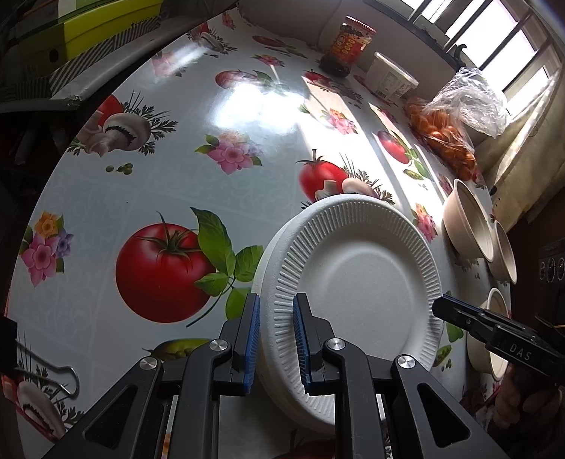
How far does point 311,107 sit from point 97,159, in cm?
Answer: 25.8
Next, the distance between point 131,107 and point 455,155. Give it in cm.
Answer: 59.4
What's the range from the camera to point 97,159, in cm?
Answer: 14.3
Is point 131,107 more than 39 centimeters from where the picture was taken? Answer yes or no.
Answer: no
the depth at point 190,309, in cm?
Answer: 13.0
